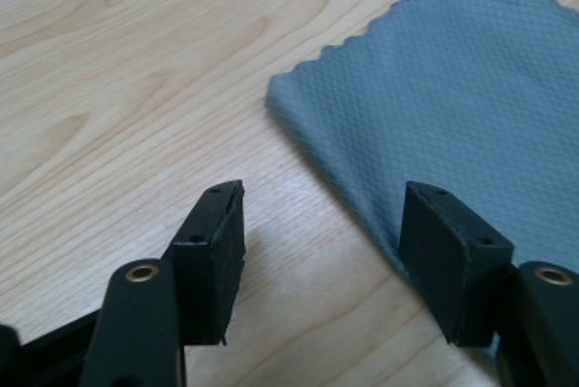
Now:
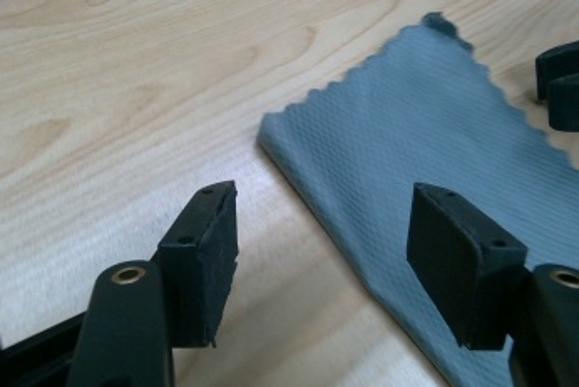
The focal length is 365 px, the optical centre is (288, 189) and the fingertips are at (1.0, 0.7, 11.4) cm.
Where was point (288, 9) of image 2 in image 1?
out of view
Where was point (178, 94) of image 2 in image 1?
[187, 76]
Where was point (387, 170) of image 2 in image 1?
[418, 125]
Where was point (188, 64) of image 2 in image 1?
[197, 45]
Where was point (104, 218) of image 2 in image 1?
[118, 203]
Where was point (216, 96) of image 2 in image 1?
[225, 72]
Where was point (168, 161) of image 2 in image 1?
[177, 142]
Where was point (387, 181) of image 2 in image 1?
[418, 138]
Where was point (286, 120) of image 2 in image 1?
[295, 80]
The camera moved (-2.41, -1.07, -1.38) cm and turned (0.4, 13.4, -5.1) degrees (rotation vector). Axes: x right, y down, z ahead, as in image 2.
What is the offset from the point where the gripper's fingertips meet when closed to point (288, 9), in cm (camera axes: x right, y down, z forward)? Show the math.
Match in image 1: out of view, so can't triangulate
Depth ≈ 18.1 cm
Right of the camera = (x - centre x) × depth / focal length = (288 - 288) × 18.1 / 365 = 0.0 cm
Down from the camera = (y - centre y) × depth / focal length = (9 - 189) × 18.1 / 365 = -8.9 cm
Offset = (right, down, depth) - fingertips = (0.0, -8.9, 18.1) - (1.0, 0.7, 11.4) = (-1.0, -9.6, 6.7) cm
Between the fingers? no
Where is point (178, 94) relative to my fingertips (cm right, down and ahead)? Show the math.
Match in image 1: (187, 76)
Lens distortion: small
Without the rotation = (187, 76) rotated by (-0.4, -13.4, 5.1) degrees = (99, 55)
Parallax in x = 99 - 178 = -79 px
Pixels from centre = 99 - 288 = -189 px
Depth = (focal length × move right - pixels from centre × move ahead) / parallax = (365 × (-2.41) - (-189) × (-1.38)) / (-79) = (-879.65 - 260.82) / (-79) = -1140.47 / (-79) = 14.4 cm
Right of the camera = (x - centre x) × depth / focal length = (178 - 288) × 14.4 / 365 = -4.3 cm
Down from the camera = (y - centre y) × depth / focal length = (94 - 189) × 14.4 / 365 = -3.7 cm
Offset = (right, down, depth) - fingertips = (-4.3, -3.7, 14.4) - (1.0, 0.7, 11.4) = (-5.3, -4.4, 3.0) cm
Between the fingers? no
